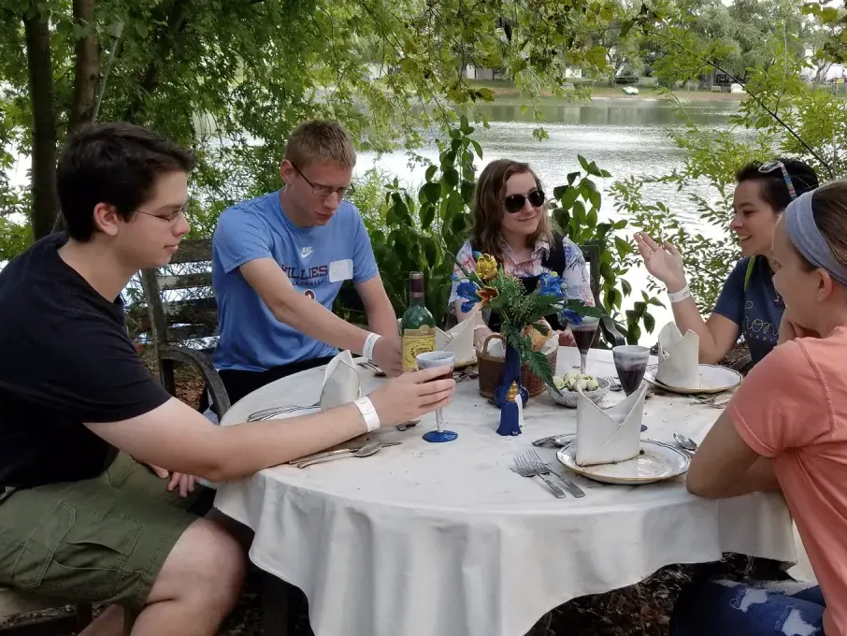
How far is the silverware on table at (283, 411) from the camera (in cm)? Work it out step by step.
Endpoints: (247, 417), (320, 408)
Actual span ≈ 18.0 cm
Apparent span = √((320 − 247)² + (417 − 408)²) = 74 px
Focal length ≈ 800 px
Distance = focal length × actual span / apparent span = 800 × 18.0 / 74 = 194.6 cm
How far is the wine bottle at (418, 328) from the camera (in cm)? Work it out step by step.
Endpoints: (412, 271), (418, 368)
Actual span ≈ 25.4 cm
Apparent span = √((418 − 412)² + (368 − 271)²) = 97 px
Distance = focal length × actual span / apparent span = 800 × 25.4 / 97 = 209.5 cm
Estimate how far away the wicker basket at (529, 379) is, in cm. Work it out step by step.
Endpoints: (476, 366), (555, 366)
Actual span ≈ 20.2 cm
Apparent span = 555 − 476 = 79 px
Distance = focal length × actual span / apparent span = 800 × 20.2 / 79 = 204.6 cm
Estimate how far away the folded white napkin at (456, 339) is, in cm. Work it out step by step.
Endpoints: (467, 318), (466, 364)
Actual span ≈ 13.8 cm
Apparent span = √((467 − 466)² + (364 − 318)²) = 46 px
Distance = focal length × actual span / apparent span = 800 × 13.8 / 46 = 240.0 cm
